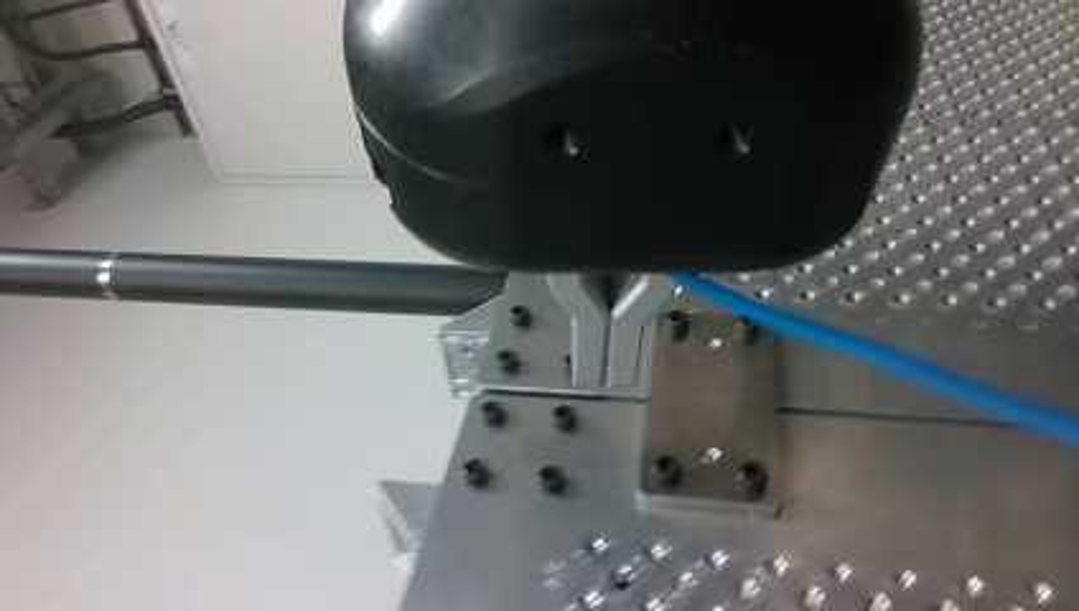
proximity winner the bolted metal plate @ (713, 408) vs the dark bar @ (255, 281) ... The bolted metal plate
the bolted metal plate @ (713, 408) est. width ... 5 centimetres
